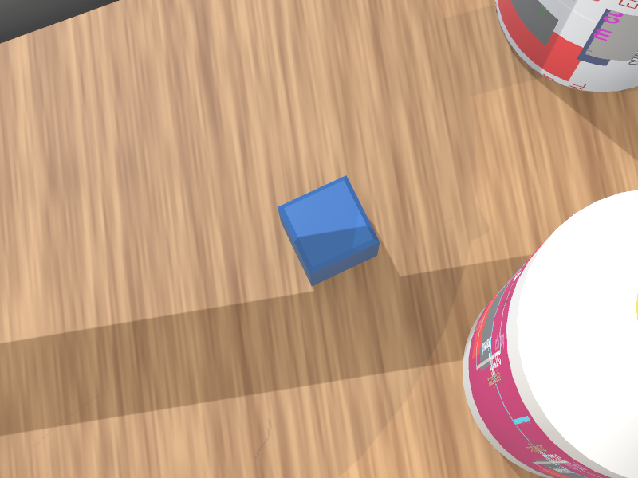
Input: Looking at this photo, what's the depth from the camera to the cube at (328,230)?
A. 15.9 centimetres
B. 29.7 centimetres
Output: B.
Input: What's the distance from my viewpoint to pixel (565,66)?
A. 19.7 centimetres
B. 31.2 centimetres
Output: B.
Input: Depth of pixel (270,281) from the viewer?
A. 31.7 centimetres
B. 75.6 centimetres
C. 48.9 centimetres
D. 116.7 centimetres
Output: A.
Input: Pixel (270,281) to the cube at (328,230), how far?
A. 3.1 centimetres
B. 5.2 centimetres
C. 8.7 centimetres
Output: A.
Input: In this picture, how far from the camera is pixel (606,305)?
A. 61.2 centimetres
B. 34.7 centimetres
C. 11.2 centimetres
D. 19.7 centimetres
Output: D.
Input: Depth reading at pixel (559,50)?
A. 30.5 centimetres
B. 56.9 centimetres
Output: A.
